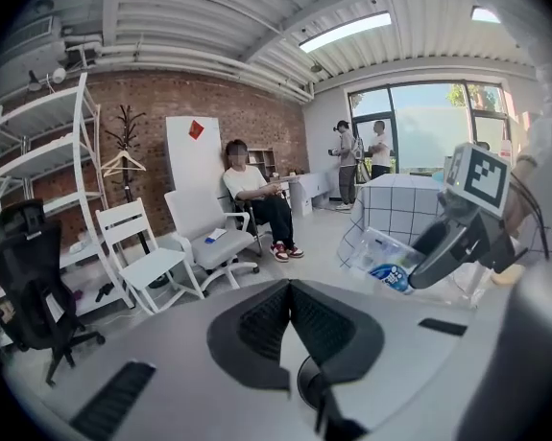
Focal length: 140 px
Q1. Estimate how far from the lens the spot at pixel (279, 109) is. Report lengths in meters.
A1. 2.54 m

Q2. Depth estimate for the spot at pixel (417, 221), please. Report lengths in meters.
A2. 0.31 m

Q3. Which of the spot at pixel (224, 85) and the spot at pixel (359, 232) is at the greater distance from the camera?
A3. the spot at pixel (224, 85)

Q4. The spot at pixel (279, 109) from the spot at pixel (386, 95), distance, in meters?
A4. 2.30 m

Q5. Along the optical axis, what's the offset from the spot at pixel (202, 85) to the spot at pixel (386, 95), in meters?
A5. 0.44 m

Q6. From the camera, how far is the spot at pixel (205, 195), in meters?
A6. 1.26 m

Q7. The spot at pixel (359, 232) and the spot at pixel (224, 85): distance, in meters?
A7. 2.70 m

